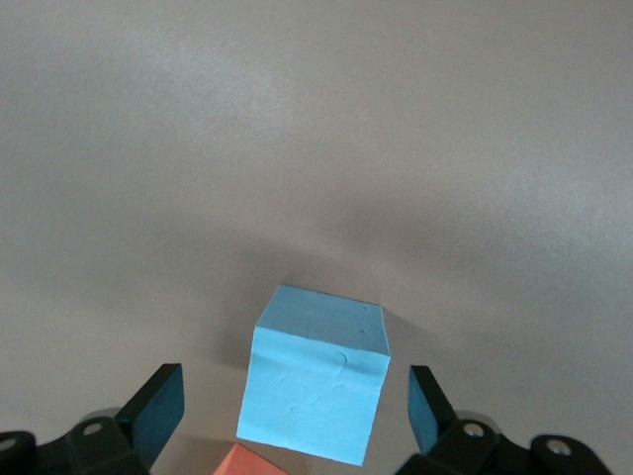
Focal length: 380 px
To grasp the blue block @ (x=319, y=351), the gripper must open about 6.0 cm.
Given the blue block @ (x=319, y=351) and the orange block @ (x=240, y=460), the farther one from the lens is the orange block.
